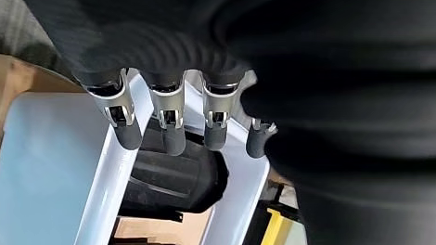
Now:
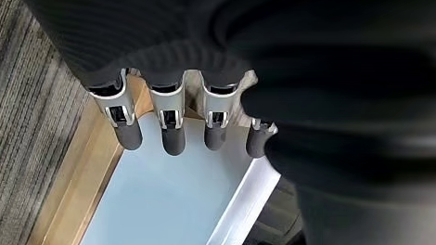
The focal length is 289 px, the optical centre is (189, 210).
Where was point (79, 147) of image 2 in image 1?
out of view
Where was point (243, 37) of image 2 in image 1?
on the gripper
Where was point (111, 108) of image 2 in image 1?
on the gripper
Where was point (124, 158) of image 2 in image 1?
[4, 145]
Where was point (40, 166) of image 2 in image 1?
out of view
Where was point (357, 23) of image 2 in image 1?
on the gripper
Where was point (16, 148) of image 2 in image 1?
out of view
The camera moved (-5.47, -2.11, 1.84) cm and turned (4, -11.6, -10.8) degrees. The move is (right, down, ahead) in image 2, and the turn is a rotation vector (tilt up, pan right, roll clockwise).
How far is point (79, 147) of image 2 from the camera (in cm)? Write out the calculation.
Same point in image 1: out of view, so can't triangulate
Depth by eye: about 53.7 cm
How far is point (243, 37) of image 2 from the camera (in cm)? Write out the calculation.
Same point in image 1: it moves with the camera, so can't triangulate
Depth by eye: about 5.7 cm
